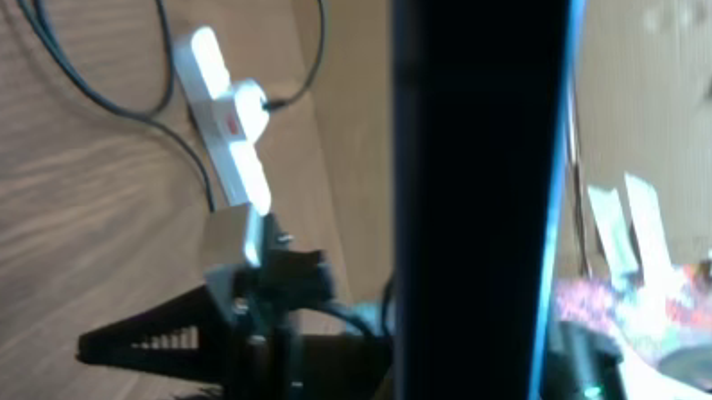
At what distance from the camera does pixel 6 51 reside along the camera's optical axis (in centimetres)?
36.4

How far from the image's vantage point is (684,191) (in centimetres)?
98.6

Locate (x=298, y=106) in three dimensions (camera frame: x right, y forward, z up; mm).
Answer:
(-87, 937, 148)

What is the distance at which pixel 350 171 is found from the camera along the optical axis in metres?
1.066

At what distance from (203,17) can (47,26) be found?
0.251 m

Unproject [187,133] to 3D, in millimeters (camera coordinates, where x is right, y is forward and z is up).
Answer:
(-154, 566, 62)

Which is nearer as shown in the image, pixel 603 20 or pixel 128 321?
pixel 128 321

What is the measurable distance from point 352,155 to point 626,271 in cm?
55.9

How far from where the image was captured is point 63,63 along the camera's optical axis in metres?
0.406

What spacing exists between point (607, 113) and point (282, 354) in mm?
858

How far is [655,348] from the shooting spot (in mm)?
1084

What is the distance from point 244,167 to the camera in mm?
620

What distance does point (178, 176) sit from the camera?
0.538 m

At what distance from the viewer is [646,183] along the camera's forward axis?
0.993 meters

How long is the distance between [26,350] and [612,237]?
948 millimetres

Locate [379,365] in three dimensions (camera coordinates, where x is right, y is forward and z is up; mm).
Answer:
(13, 299, -84)

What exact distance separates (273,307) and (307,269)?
0.022 meters

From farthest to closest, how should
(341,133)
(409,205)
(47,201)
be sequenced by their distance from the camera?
(341,133) > (47,201) > (409,205)

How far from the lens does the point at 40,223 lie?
0.373 m

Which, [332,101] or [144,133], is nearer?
[144,133]

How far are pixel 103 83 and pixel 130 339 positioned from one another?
0.704 ft

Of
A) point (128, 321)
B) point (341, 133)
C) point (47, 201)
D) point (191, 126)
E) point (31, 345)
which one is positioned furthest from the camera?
point (341, 133)
